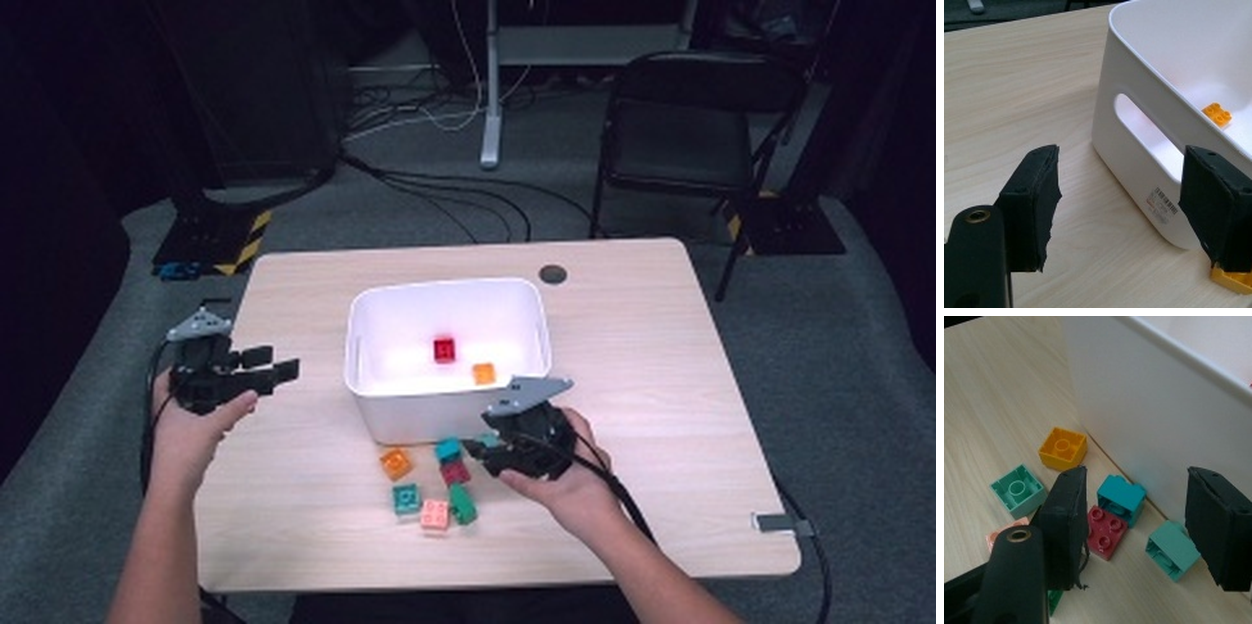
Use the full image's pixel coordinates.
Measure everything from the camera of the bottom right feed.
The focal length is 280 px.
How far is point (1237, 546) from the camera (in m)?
0.069
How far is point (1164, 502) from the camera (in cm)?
20.1
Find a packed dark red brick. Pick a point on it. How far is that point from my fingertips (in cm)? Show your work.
Where the fingertips would meet: at (1135, 485), depth ≈ 11.2 cm
Packed dark red brick: at (1107, 531), depth ≈ 21.1 cm
Forward = object depth − fingertip depth = 21.1 − 11.2 = 9.9 cm
Right of the fingertips ≈ -1.3 cm
Down from the fingertips ≈ 4.0 cm
Total distance = √(forward² + right² + down²) = √(9.9² + (-1.3)² + 4.0²) = 10.8 cm
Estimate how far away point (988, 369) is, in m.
0.336
